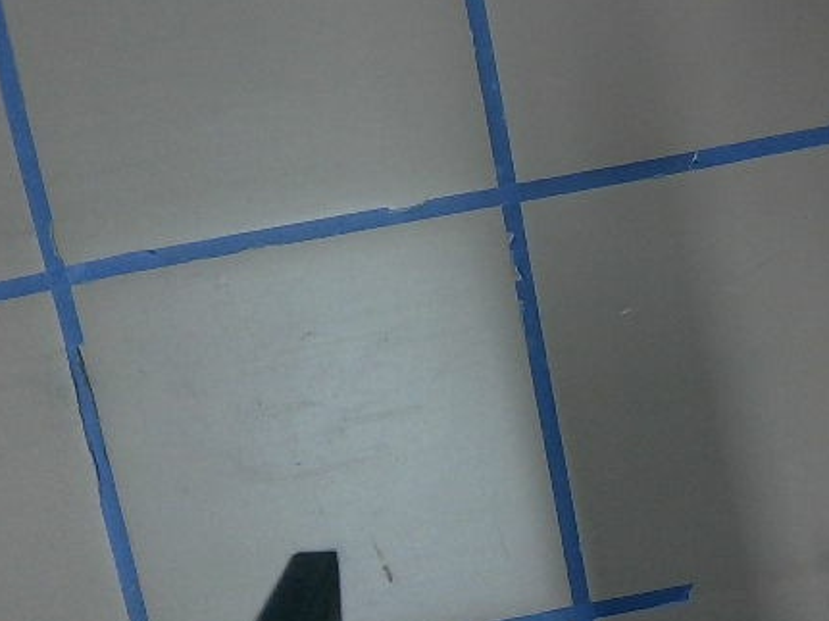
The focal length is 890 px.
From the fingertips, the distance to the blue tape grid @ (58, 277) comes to 16.1 inches.
